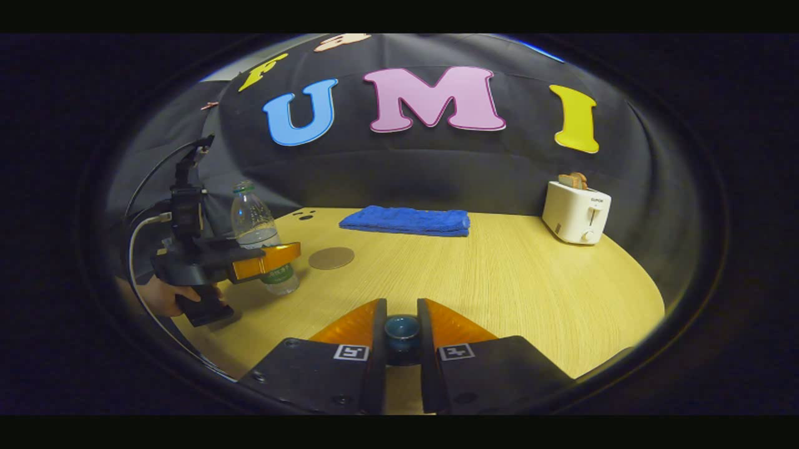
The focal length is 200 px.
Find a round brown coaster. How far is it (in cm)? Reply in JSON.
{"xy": [331, 257], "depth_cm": 42.5}
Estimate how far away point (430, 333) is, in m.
0.090
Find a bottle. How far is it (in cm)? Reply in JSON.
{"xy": [251, 216], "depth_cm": 22.0}
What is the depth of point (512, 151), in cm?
48.5
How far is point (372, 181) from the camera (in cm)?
64.2
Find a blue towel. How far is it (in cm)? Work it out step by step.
Pixel: (401, 220)
Endpoints: (346, 217), (469, 224)
Apparent size = √((469 - 346)² + (224 - 217)²) = 123 px
True size ≈ 36.5 cm
Depth = focal length × true size / apparent size = 200 × 36.5 / 123 = 59.3 cm
